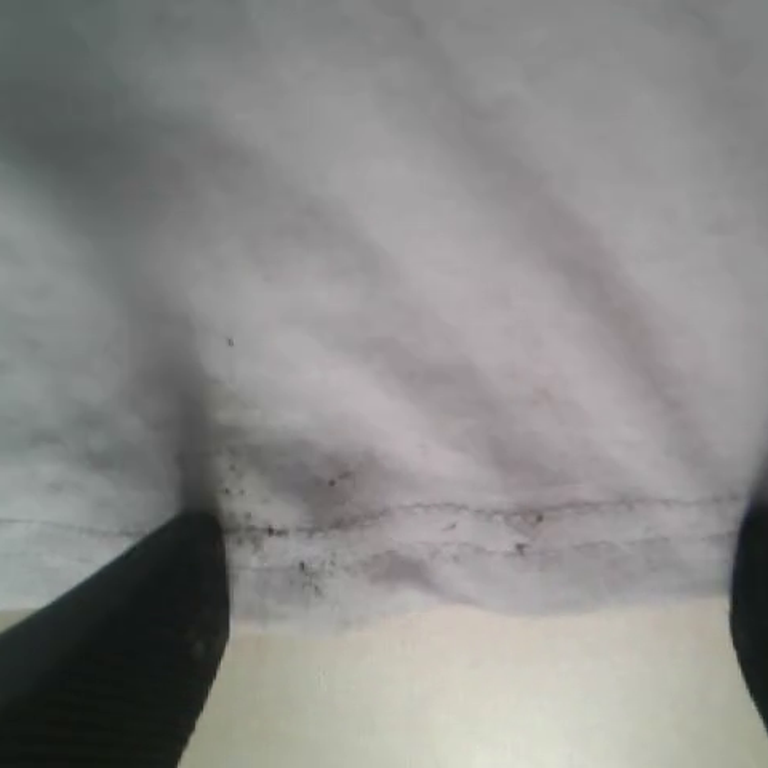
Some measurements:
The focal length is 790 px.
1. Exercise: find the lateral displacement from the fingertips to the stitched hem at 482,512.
Right: 0.001 m
